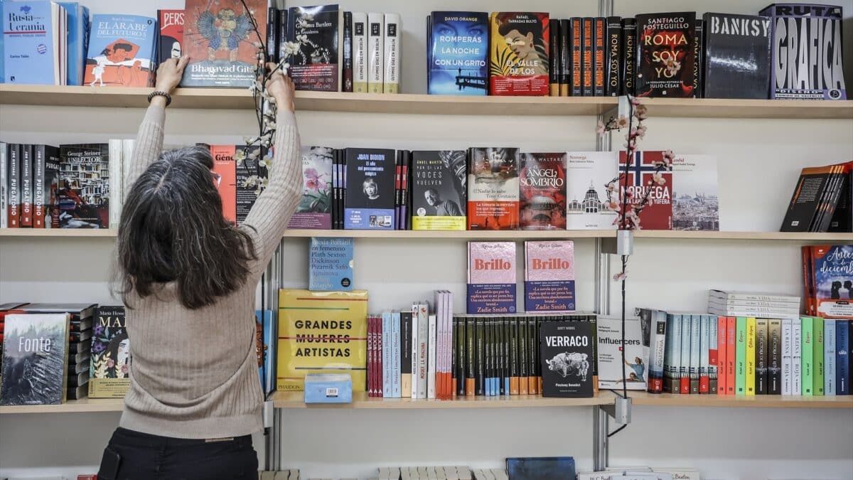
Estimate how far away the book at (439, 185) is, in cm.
218.6
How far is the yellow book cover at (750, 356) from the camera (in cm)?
222.5
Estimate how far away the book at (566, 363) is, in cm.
215.0
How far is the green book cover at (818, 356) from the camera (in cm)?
223.2
